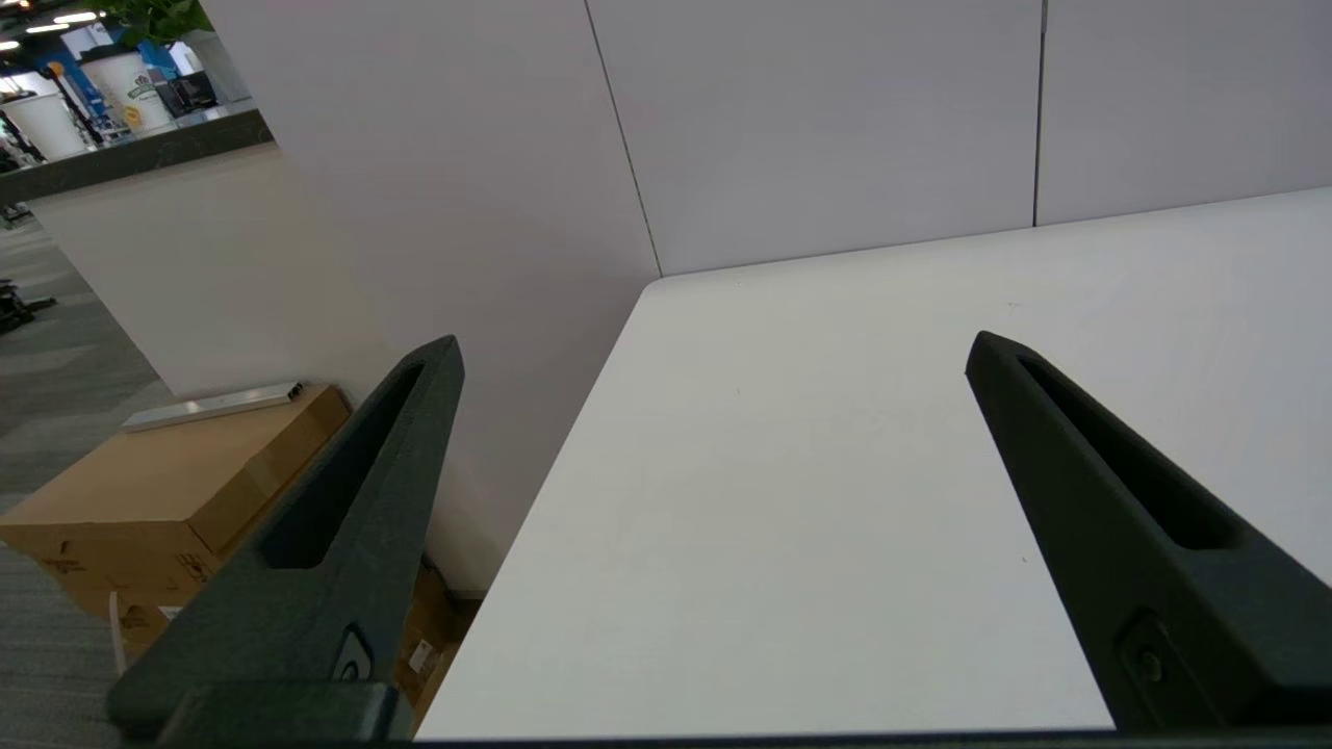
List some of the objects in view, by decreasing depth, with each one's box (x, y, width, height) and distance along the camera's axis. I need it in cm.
1. brown cardboard box: [394, 565, 65, 157], 134.1 cm
2. white paper cup: [80, 52, 96, 84], 110.4 cm
3. silver metal bar: [121, 382, 182, 51], 109.5 cm
4. white paper cup: [0, 94, 86, 66], 104.4 cm
5. brown cardboard box: [0, 386, 349, 231], 89.1 cm

